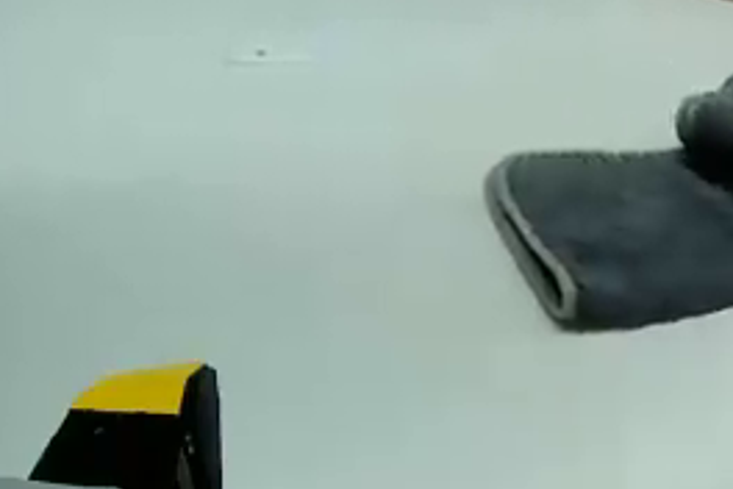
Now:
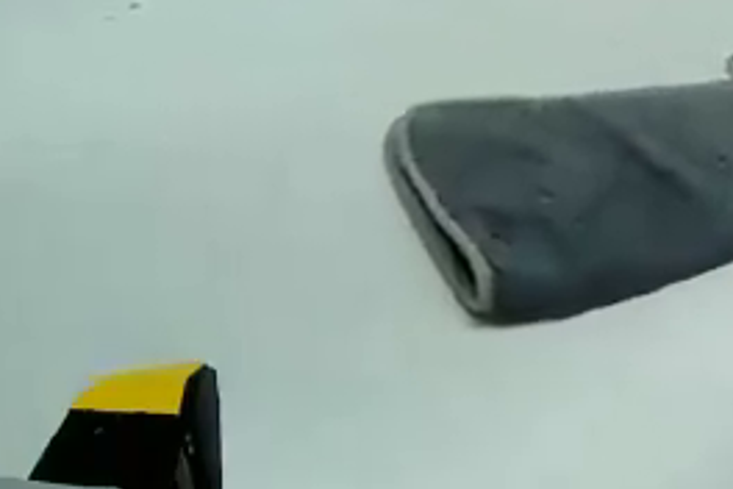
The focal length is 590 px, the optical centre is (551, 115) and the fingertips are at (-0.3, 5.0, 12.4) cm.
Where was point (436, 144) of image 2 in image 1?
[531, 185]
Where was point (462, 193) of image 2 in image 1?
[551, 225]
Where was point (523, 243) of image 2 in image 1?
[603, 267]
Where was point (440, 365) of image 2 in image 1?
[521, 369]
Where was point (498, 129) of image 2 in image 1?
[583, 175]
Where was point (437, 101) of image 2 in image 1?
[531, 151]
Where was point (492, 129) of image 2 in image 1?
[579, 175]
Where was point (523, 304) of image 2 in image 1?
[603, 314]
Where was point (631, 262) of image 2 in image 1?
[699, 286]
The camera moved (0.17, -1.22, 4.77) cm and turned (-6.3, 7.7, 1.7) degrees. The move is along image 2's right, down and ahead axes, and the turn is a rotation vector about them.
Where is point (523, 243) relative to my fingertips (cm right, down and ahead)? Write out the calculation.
Same point in image 1: (603, 267)
Lens distortion: small
With the camera's turn undone = (603, 267) rotated by (6.3, -7.7, -1.7) degrees = (527, 199)
Disparity in y = 199 - 243 = -44 px
Pixels from centre = 199 - 115 = 84 px
Depth = (focal length · move down - pixels from centre · move ahead) / disparity = (590 · (-1.22) - 84 · 4.77) / (-44) = (-719.8 - 400.68) / (-44) = -1120.48 / (-44) = 25.5 cm
Right of the camera = (x - centre x) · depth / focal length = (523 - 551) · 25.5 / 590 = -1.2 cm
Down from the camera = (y - centre y) · depth / focal length = (243 - 115) · 25.5 / 590 = 5.5 cm
From the fingertips = (right, down, depth) - fingertips = (-1.2, 5.5, 25.5) - (-0.3, 5.0, 12.4) = (-0.9, 0.5, 13.1) cm
If I closed now, would that point be between the fingertips? no
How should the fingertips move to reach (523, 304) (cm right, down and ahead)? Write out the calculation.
Same point in image 1: (603, 314)
Lens distortion: small
With the camera's turn undone = (603, 314) rotated by (6.3, -7.7, -1.7) degrees = (528, 243)
Disparity in y = 243 - 304 = -61 px
Pixels from centre = 243 - 115 = 128 px
Depth = (focal length · move down - pixels from centre · move ahead) / disparity = (590 · (-1.22) - 128 · 4.77) / (-61) = (-719.8 - 610.56) / (-61) = -1330.36 / (-61) = 21.8 cm
Right of the camera ≈ -1.1 cm
Down from the camera ≈ 7.2 cm
From the fingertips = (right, down, depth) - fingertips = (-1.1, 7.2, 21.8) - (-0.3, 5.0, 12.4) = (-0.8, 2.2, 9.4) cm
If I closed now, would that point be between the fingertips? no
